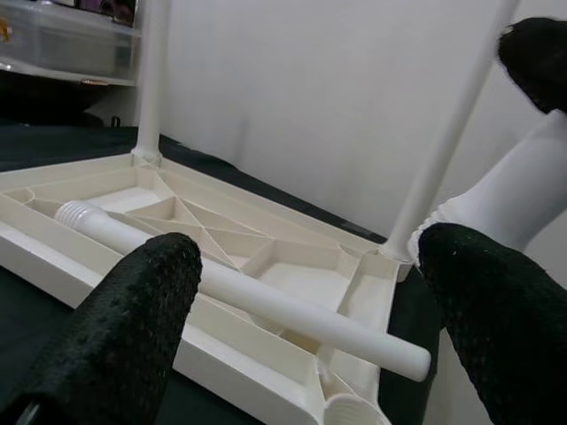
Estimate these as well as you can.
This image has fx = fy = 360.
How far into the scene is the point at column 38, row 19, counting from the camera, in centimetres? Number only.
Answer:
64.6
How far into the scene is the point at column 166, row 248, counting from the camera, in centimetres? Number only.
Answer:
8.4
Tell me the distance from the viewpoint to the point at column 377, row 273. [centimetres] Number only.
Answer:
46.7
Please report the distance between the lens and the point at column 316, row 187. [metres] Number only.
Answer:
0.746
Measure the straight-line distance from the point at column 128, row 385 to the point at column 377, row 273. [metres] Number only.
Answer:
0.433
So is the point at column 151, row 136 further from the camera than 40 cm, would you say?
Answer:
yes
